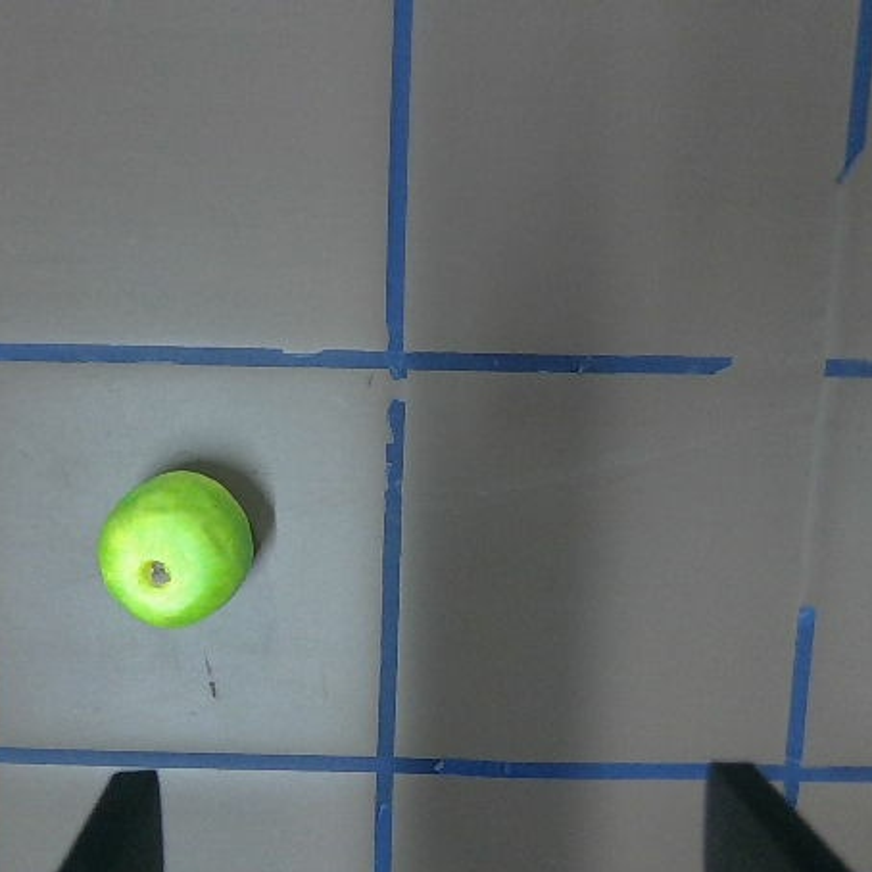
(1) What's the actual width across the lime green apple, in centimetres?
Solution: 8.0 cm.
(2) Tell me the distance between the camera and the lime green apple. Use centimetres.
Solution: 44.6 cm.
